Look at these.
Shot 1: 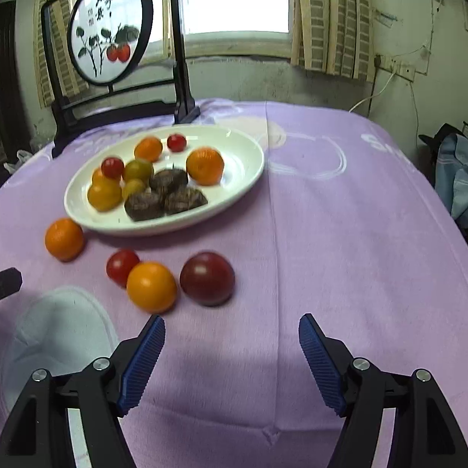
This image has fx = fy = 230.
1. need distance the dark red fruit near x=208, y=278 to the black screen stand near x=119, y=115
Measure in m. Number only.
0.490
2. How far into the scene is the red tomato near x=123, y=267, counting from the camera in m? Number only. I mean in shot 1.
0.174
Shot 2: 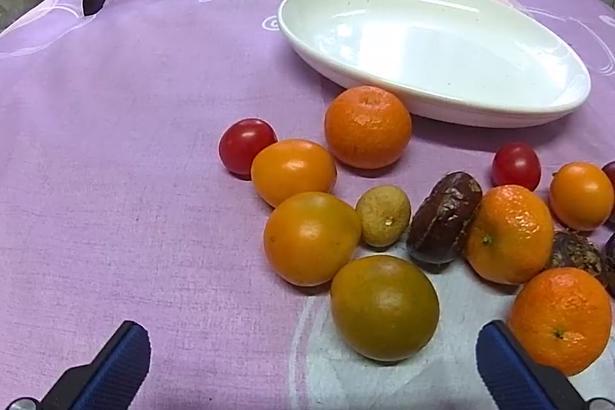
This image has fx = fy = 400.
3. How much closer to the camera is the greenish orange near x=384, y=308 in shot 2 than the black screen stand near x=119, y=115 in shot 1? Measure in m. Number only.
0.285
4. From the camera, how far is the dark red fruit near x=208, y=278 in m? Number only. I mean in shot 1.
0.155
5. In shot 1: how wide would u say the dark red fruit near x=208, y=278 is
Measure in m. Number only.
0.040
